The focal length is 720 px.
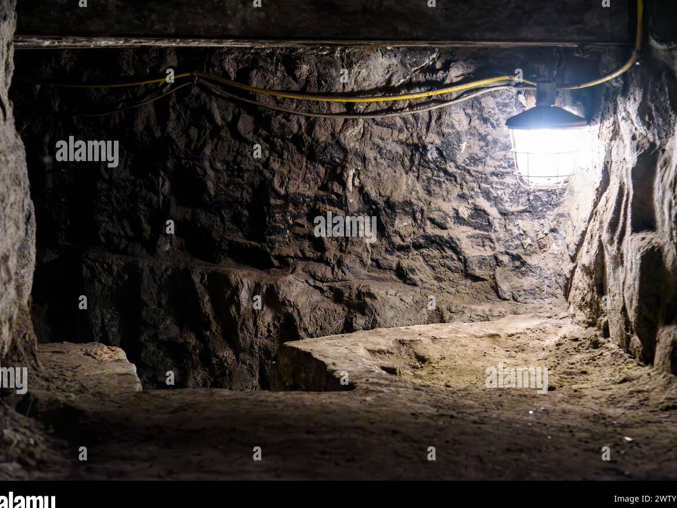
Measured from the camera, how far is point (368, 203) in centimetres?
524

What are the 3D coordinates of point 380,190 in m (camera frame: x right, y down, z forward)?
(0.31, -0.46, 5.24)

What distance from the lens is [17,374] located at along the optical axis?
276 centimetres

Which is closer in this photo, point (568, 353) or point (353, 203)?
point (568, 353)

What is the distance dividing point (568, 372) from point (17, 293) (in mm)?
2573

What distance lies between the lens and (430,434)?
8.39 feet

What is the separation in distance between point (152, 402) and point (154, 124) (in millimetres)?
2826

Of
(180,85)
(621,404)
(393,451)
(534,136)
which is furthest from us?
(180,85)

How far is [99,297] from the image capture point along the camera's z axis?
17.3 feet

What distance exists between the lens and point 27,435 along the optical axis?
2412 millimetres

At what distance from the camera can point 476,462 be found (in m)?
2.30

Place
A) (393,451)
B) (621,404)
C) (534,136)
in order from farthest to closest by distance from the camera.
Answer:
(534,136), (621,404), (393,451)

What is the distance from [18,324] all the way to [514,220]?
3542 millimetres

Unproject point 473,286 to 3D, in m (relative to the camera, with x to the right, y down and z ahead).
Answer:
(1.00, 0.24, 5.32)

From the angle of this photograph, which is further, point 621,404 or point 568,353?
point 568,353

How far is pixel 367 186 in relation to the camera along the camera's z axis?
5225 millimetres

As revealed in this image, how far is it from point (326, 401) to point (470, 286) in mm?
2628

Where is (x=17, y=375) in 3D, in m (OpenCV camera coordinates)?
(-1.22, 0.46, 2.76)

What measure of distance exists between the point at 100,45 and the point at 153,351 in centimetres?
247

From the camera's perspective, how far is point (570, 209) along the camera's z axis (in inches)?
183

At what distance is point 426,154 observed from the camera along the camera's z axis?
5.19 metres

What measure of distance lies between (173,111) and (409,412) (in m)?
3.15

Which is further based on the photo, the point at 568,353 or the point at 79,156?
the point at 79,156
